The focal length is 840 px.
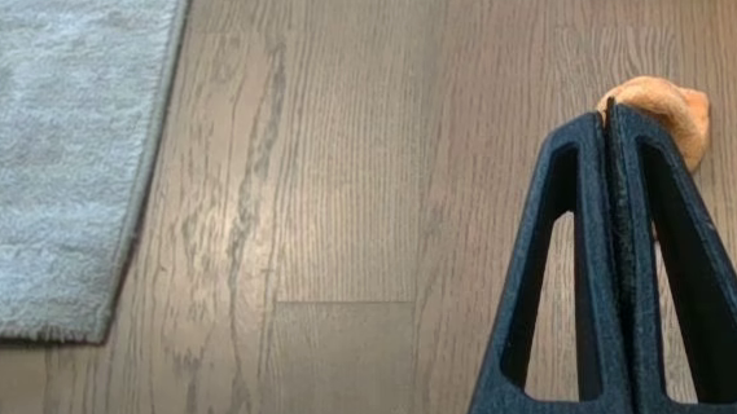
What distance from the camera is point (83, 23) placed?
953 millimetres

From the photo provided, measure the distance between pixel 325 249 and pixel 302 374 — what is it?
0.382 feet

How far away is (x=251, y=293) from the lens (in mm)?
796

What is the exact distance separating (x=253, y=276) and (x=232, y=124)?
16.5 centimetres

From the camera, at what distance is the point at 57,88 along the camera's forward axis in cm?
92.4

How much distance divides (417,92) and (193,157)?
0.752 ft

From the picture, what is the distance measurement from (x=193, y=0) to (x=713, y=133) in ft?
1.88

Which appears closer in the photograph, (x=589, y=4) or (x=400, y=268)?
(x=400, y=268)

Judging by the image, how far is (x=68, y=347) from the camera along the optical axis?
812 millimetres

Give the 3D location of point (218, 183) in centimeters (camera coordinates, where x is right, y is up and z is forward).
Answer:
(-14.2, 2.5, 85.0)

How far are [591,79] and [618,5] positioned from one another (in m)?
0.10

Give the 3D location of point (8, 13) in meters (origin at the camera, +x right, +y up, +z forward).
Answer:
(-0.382, 0.212, 0.978)

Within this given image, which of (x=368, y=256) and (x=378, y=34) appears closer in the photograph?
(x=368, y=256)

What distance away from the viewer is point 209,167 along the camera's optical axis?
33.82 inches

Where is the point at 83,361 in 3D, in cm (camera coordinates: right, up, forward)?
(-24.6, -13.5, 80.4)

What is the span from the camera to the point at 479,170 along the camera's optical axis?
797 mm

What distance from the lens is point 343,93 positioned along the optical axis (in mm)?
864

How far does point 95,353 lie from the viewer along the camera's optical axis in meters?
0.81

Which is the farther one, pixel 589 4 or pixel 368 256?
pixel 589 4

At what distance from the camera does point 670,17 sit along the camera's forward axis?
825mm

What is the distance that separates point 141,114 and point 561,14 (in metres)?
0.44
